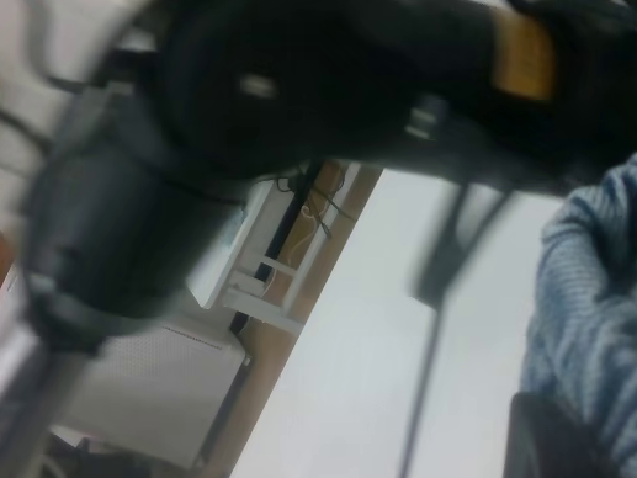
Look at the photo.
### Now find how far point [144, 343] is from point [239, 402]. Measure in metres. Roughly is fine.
0.5 meters

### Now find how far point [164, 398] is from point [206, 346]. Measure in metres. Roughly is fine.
0.3 meters

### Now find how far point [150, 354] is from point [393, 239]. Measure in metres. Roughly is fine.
2.5 meters

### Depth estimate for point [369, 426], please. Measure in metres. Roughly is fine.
0.7 meters

